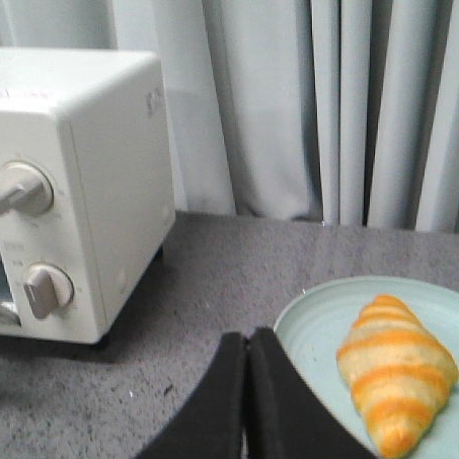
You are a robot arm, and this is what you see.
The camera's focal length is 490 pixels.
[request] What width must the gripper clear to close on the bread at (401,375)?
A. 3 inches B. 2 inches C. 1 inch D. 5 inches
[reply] A
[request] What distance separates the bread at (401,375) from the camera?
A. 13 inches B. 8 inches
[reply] A
